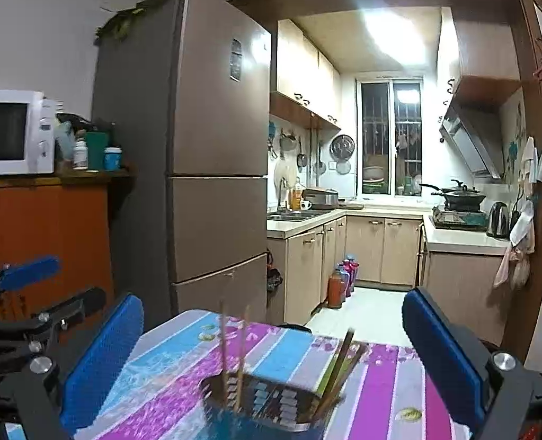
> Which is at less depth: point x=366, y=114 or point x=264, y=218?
point x=264, y=218
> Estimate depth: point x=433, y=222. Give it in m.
2.22 m
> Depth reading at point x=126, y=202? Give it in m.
1.12 m
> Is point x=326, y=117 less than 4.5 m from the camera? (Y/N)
Y
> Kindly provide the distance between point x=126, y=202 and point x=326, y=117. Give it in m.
2.27 m
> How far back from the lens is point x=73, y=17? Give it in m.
1.05 m
